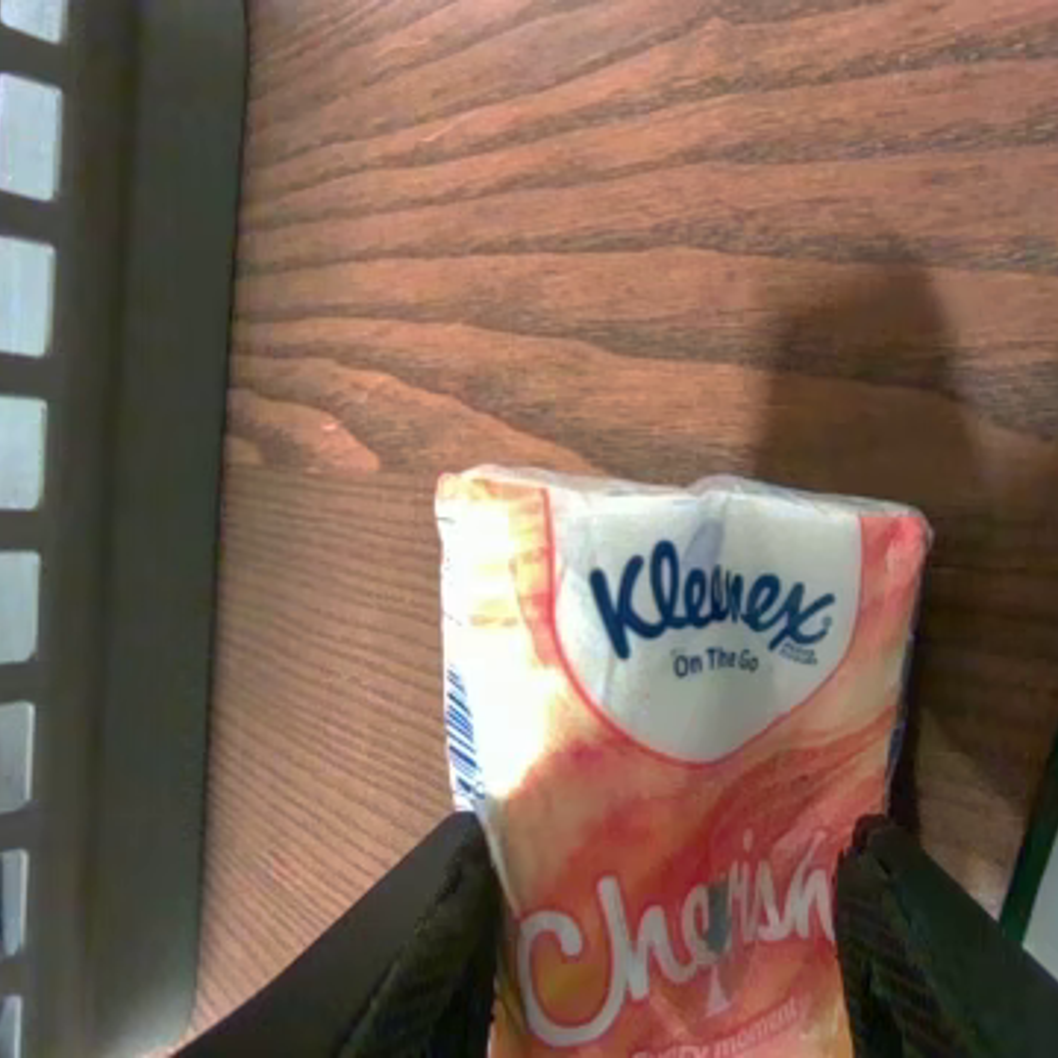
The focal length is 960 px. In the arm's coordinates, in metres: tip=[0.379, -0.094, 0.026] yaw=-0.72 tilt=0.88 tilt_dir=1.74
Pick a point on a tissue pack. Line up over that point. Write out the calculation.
Tissue pack: pixel (695, 733)
Spot straight below the gripper: (646, 868)
Gap right in the image ≈ 0.011 m
Gap up in the image ≈ 0.015 m
Image right, in the arm's axes = (cos(yaw), sin(yaw)) = (cos(-0.72), sin(-0.72)) = (0.752, -0.659)
Image up, in the arm's axes = (-sin(yaw), cos(yaw)) = (0.659, 0.752)
Move = gap right · image right + gap up · image up = 0.011 · (0.752, -0.659) + 0.015 · (0.659, 0.752) = (0.018, 0.004) m
Goal = tip + move = (0.379, -0.094) + (0.018, 0.004) = (0.397, -0.090) m
Length of the move = √(0.018² + 0.004²) = 0.018 m
Lined up already (within 0.02 m)? 0.018 < 0.02, so yes
